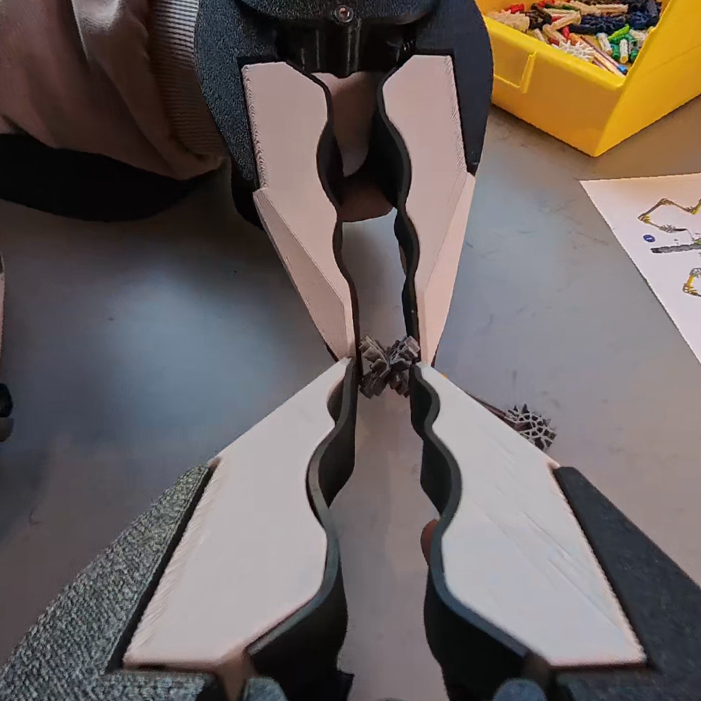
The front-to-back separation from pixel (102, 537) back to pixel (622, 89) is 12 cm.
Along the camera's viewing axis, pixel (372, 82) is 20 cm out.
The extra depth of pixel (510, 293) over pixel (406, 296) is 10 cm.
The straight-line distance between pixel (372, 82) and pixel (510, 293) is 12 cm.
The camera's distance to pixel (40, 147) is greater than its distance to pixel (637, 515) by 13 cm.
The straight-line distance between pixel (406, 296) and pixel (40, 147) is 25 cm.
